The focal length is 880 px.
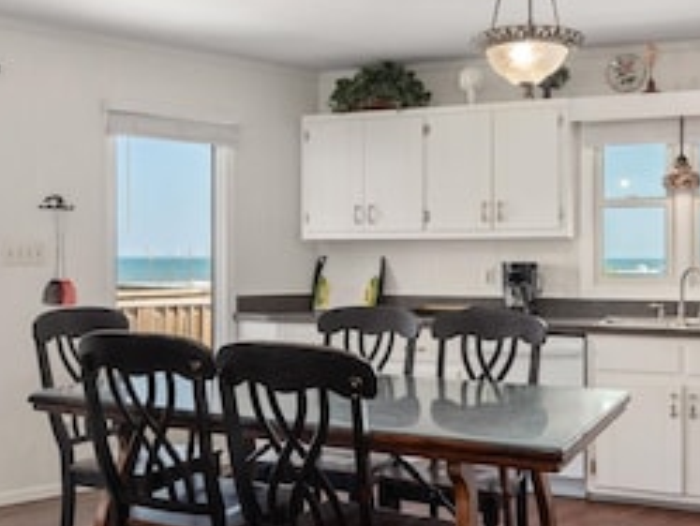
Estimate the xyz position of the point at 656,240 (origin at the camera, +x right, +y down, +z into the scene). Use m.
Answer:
(1.71, -0.13, 4.85)

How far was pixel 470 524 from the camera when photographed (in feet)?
7.81

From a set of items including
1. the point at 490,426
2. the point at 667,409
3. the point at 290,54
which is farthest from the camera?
the point at 290,54

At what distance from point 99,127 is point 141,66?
1.48 ft

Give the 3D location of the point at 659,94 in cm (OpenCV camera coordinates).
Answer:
(168, -92, 470)

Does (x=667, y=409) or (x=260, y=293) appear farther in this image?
(x=260, y=293)

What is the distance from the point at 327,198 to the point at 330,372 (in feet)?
11.1

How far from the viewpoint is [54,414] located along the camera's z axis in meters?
3.15

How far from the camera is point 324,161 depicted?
214 inches

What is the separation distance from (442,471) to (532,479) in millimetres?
368

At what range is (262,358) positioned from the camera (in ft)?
7.23

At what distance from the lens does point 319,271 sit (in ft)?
18.8

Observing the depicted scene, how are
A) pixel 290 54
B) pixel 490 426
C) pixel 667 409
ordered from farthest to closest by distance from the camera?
pixel 290 54 → pixel 667 409 → pixel 490 426

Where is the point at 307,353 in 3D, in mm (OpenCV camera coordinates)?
(-101, 219, 2153)

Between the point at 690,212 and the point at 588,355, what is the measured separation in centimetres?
106

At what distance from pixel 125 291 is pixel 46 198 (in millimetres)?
732

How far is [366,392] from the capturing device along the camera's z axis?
6.86 feet

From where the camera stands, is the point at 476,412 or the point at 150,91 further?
the point at 150,91

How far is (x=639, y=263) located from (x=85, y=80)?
126 inches

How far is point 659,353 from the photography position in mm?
4245

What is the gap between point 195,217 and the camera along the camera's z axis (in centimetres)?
538

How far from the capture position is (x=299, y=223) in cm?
573

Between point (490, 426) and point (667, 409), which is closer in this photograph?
point (490, 426)
